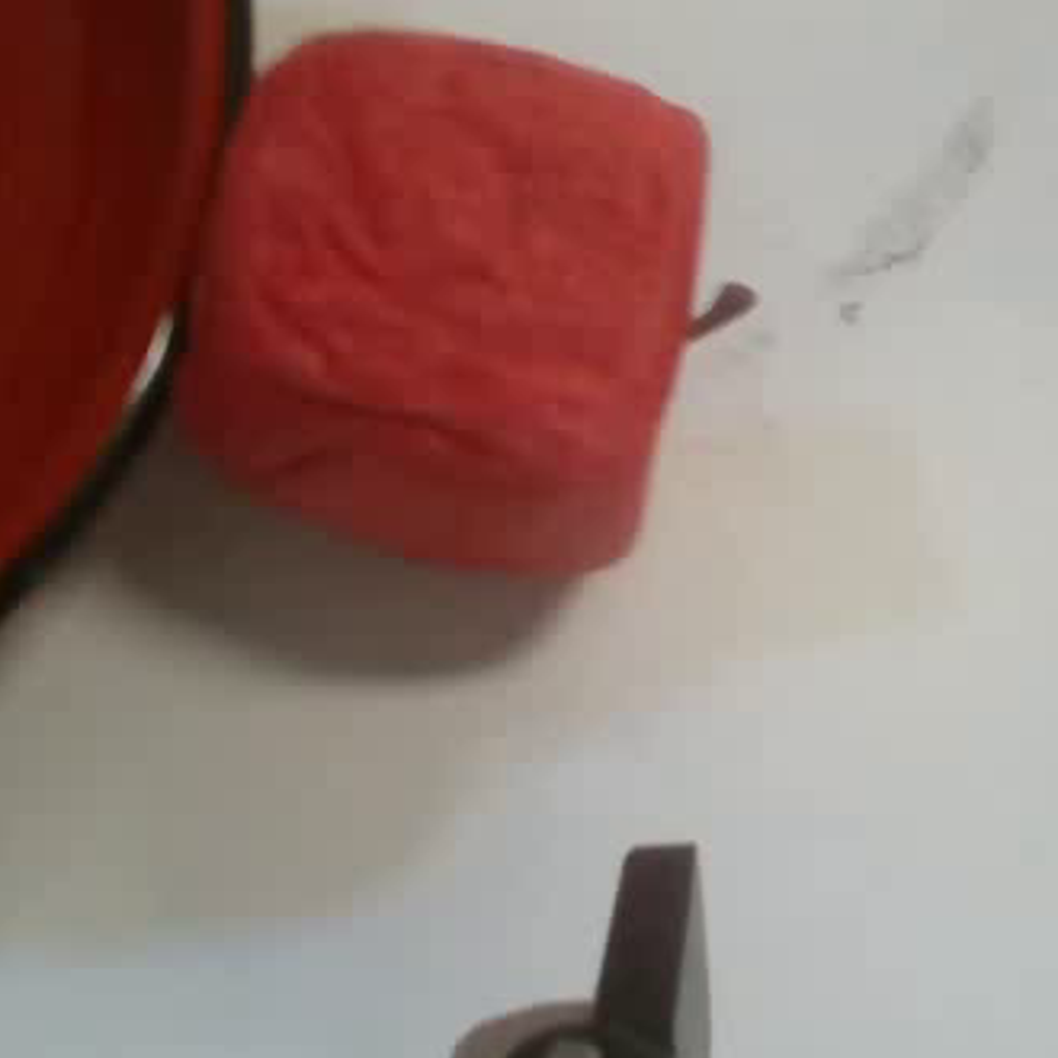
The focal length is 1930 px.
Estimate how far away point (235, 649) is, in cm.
27.4
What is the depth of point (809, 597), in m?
0.30
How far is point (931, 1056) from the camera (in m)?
0.29
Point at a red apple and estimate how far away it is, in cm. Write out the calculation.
Location: (453, 296)
Edges: (390, 552), (539, 55)
Apparent size = √((539 − 390)² + (552 − 55)²) = 519 px
True size ≈ 6.8 cm
Distance from the camera = focal length × true size / apparent size = 1930 × 6.8 / 519 = 25.3 cm
